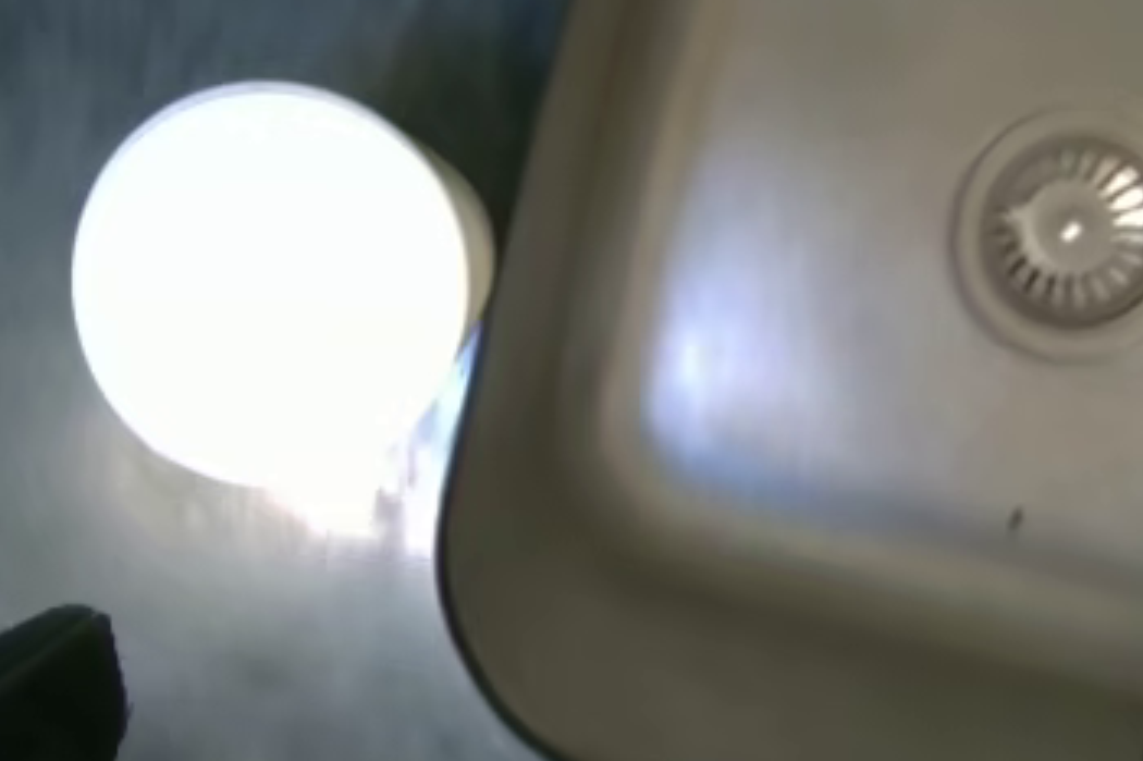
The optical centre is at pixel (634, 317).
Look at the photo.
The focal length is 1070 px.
Find the lone white cup in the camera frame (x right, y down, z forward) and report its coordinates in cm.
-6.8, -0.7, 20.3
